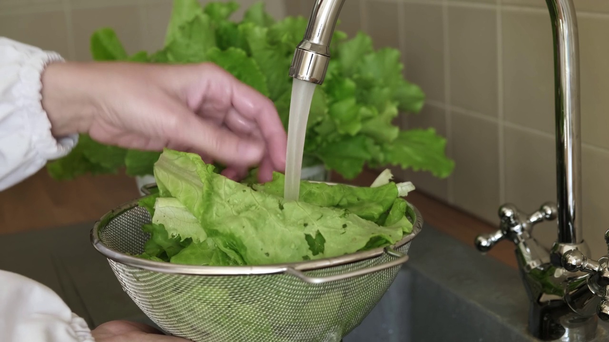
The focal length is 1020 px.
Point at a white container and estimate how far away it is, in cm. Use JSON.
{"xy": [305, 175], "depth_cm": 107.1}
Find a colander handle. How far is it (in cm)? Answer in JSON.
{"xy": [354, 274], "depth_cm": 64.9}
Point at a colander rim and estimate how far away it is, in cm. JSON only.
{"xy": [236, 270], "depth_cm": 64.6}
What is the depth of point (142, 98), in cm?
80.2
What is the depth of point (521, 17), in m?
0.96
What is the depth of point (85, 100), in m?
0.84
